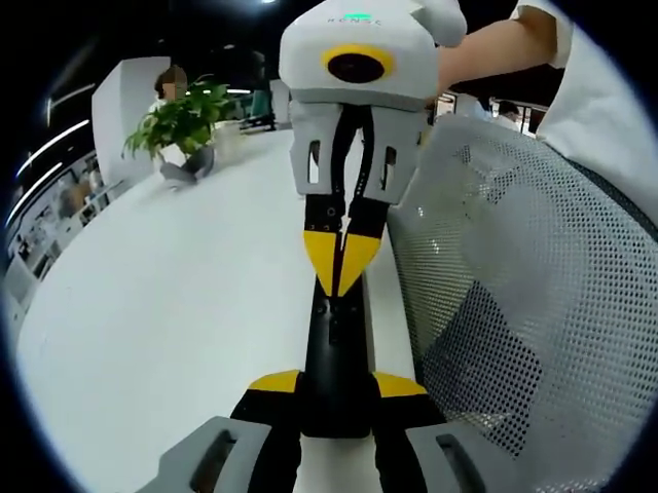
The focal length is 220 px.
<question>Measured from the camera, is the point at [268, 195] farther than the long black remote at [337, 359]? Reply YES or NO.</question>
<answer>YES.</answer>
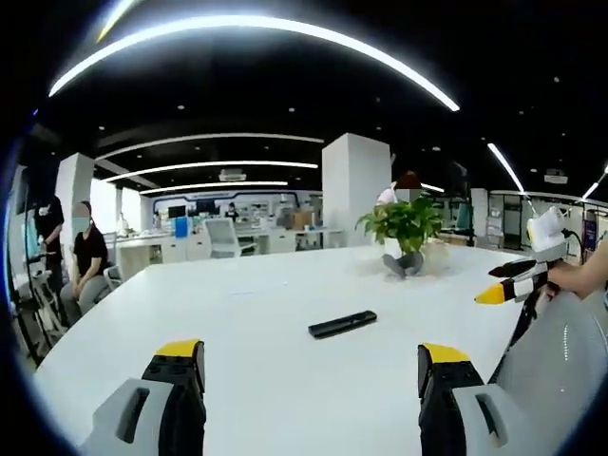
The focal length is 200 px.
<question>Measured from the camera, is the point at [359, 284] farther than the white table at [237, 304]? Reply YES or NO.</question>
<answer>YES.</answer>
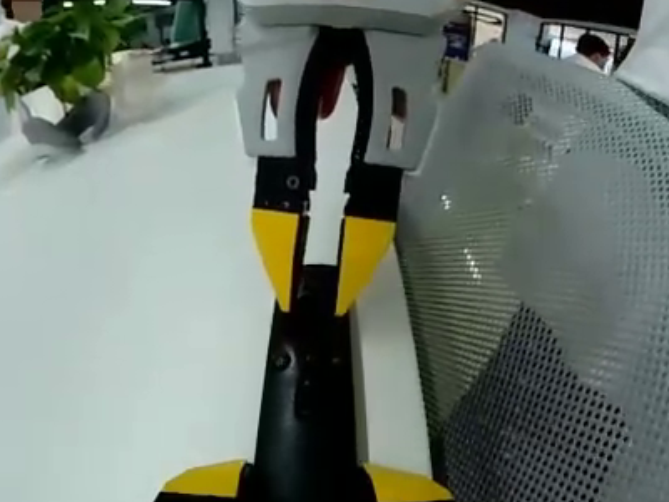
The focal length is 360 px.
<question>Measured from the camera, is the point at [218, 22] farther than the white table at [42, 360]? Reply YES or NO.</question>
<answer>YES.</answer>
